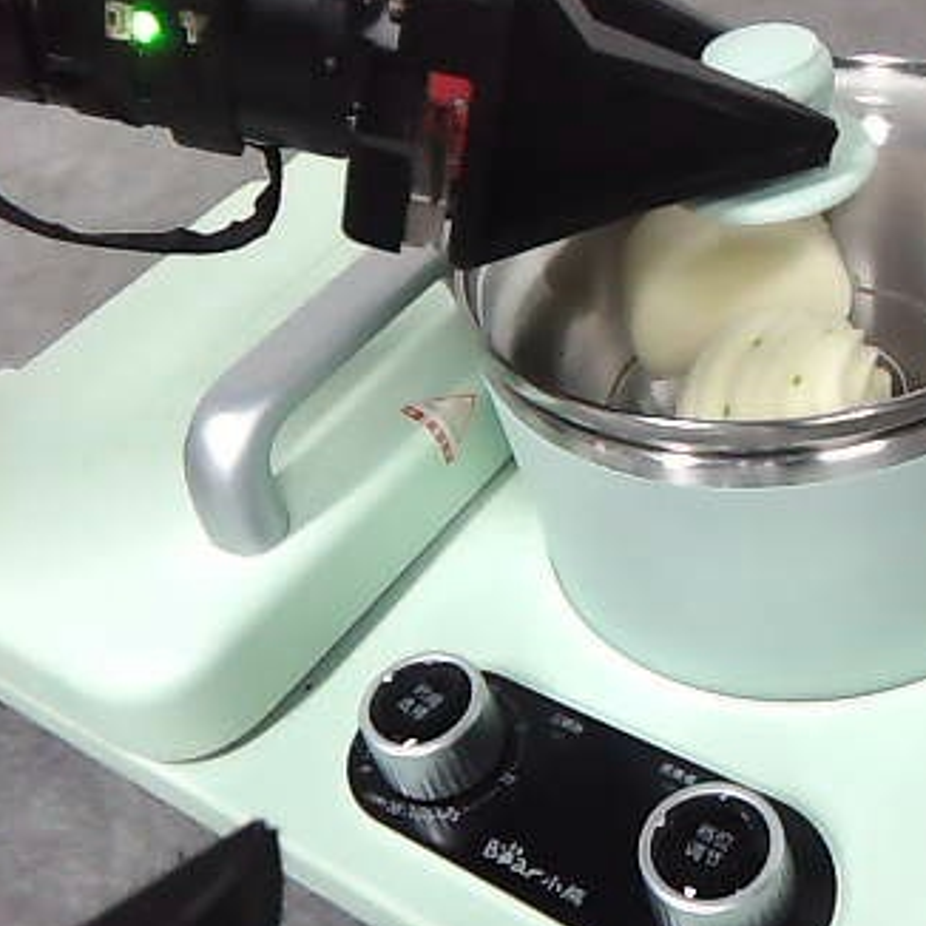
Which way, right or left, should the ridged bun seen at <779, 373> be pushed, as seen from the camera, to bring it to the middle of the picture? Answer: left
Would someone who claims the smooth bun seen at <683, 271> lies left of the image centre be mistaken? Answer: yes
If you stood beside the camera facing the same way as the lens, which side is the ridged bun seen at <779, 373> on, right or left? Answer: right
